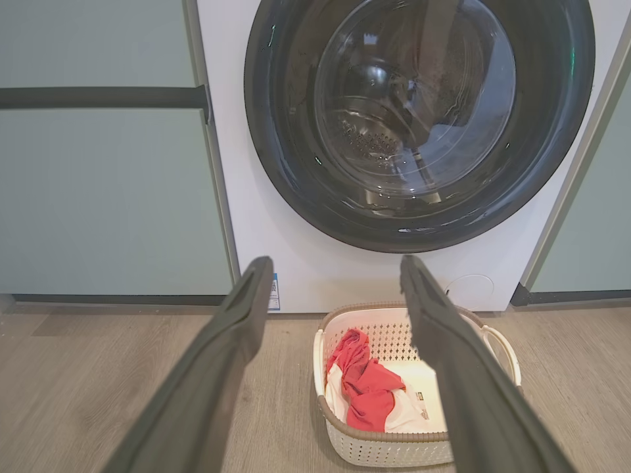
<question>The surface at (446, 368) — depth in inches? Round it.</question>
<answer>About 3 inches from the camera.</answer>
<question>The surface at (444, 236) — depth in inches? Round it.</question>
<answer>About 22 inches from the camera.</answer>
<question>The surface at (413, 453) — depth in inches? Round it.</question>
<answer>About 17 inches from the camera.</answer>
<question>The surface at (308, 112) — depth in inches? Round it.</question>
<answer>About 20 inches from the camera.</answer>
